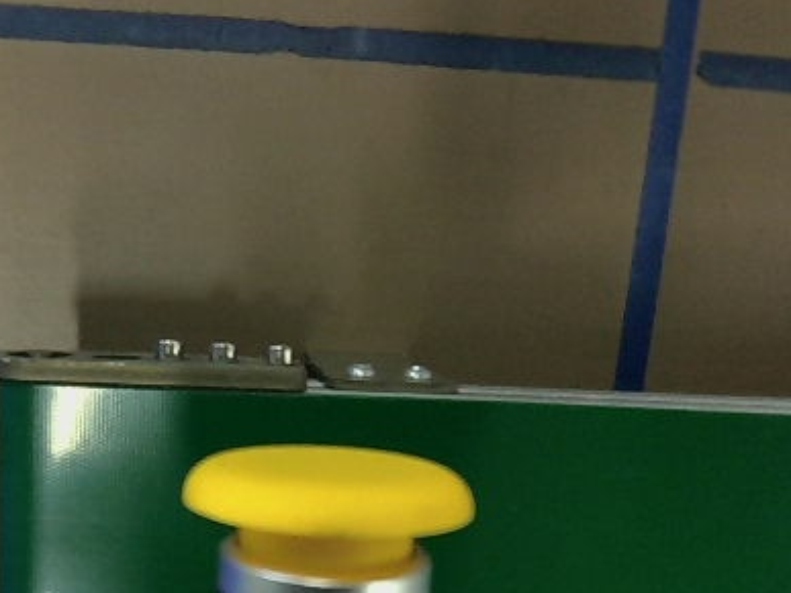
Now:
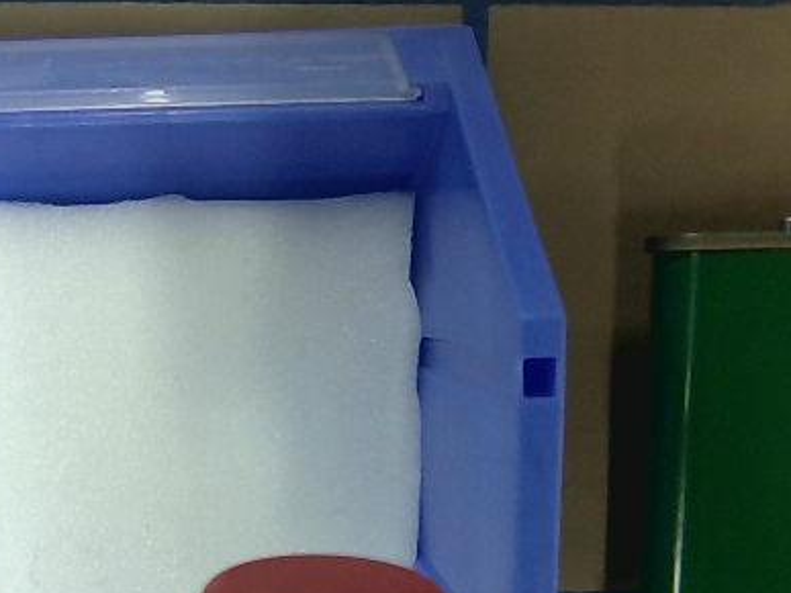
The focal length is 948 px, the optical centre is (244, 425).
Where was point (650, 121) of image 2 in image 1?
[114, 188]
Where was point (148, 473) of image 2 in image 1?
out of view
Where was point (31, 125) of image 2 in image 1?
out of view
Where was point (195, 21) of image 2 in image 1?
out of view
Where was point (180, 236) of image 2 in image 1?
out of view
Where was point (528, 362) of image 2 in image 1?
out of view
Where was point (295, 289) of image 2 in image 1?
out of view
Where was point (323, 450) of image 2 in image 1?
out of view
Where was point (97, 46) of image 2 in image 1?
out of view
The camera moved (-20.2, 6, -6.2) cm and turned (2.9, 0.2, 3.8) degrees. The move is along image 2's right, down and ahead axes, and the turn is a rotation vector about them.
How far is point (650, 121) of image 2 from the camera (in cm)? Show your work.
In image 1: (114, 188)
Lens distortion: small
Corrected for the turn = (114, 188) rotated by (-2.9, -0.2, -3.8) degrees = (98, 247)
Parallax in x = 98 − 650 = -552 px
Pixels from centre = 98 − 244 = -146 px
Depth = (focal length × move right − pixels from centre × move ahead) / parallax = (948 × (-20.2) − (-146) × (-6.2)) / (-552) = (-19149.6 − 905.2) / (-552) = -20054.8 / (-552) = 36.3 cm
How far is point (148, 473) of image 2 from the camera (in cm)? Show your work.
In image 1: out of view, so can't triangulate
Estimated depth ≈ 34.6 cm
